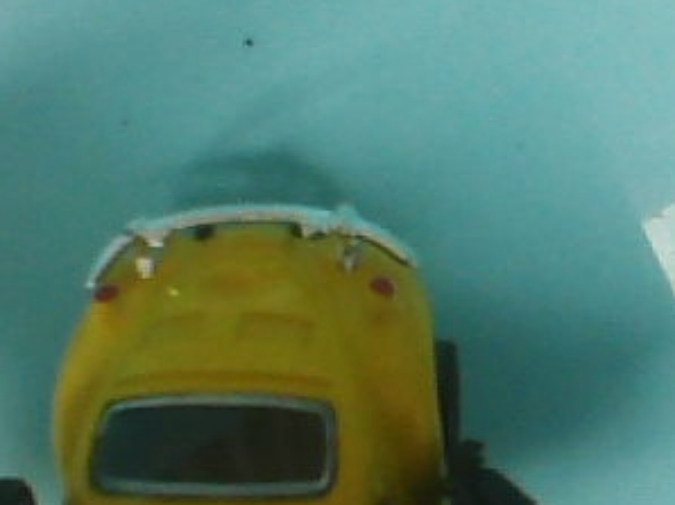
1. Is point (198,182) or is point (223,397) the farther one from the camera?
Point (198,182).
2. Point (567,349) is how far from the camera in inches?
5.8 in.
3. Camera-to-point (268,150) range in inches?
5.5 in.
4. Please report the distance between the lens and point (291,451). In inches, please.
4.1 in.
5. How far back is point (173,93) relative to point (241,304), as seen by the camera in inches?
0.9 in.
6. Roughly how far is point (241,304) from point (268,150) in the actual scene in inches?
1.2 in.
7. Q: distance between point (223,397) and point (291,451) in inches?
0.3 in.
